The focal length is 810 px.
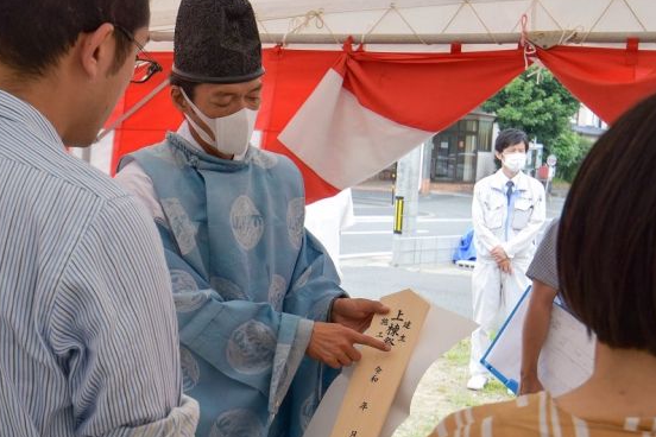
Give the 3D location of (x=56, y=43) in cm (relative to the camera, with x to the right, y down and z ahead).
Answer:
(-33, -21, 95)

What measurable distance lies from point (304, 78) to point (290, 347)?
1.60 m

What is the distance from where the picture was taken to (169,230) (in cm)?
169

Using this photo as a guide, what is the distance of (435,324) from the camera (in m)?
1.65

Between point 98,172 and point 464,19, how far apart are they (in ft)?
7.06

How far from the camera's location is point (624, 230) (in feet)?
2.40

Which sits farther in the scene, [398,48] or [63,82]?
[398,48]

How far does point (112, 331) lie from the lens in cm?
86

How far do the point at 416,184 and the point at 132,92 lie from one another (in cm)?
925

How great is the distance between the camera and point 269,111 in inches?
121

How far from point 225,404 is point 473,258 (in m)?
11.7

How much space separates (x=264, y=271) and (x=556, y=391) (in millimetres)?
1200

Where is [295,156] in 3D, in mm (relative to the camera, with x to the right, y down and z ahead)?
(-126, -234, 3046)

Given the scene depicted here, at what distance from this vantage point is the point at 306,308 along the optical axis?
1848 millimetres

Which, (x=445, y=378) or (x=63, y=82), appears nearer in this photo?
(x=63, y=82)

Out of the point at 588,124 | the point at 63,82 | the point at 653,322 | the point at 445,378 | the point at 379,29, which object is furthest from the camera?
the point at 588,124

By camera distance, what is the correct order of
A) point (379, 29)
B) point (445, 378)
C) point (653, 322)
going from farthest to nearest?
point (445, 378), point (379, 29), point (653, 322)

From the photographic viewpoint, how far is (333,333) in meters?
1.67

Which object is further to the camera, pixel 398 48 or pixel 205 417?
pixel 398 48

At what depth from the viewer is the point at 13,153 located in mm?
885

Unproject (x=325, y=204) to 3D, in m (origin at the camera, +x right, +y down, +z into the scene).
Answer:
(-0.02, -0.08, 4.81)

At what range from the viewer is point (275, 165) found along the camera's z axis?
1935 millimetres

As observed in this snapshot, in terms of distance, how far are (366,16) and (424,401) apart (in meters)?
3.63
